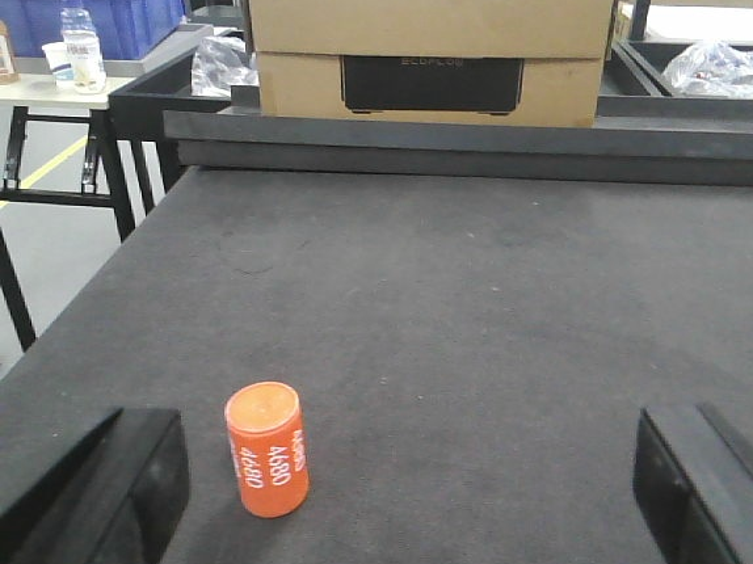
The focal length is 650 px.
* **approx. length of the orange cylinder:** 87mm
* **width of the orange cylinder in scene:** 44mm
* **the orange cylinder/the blue bin farther from lens:** the blue bin
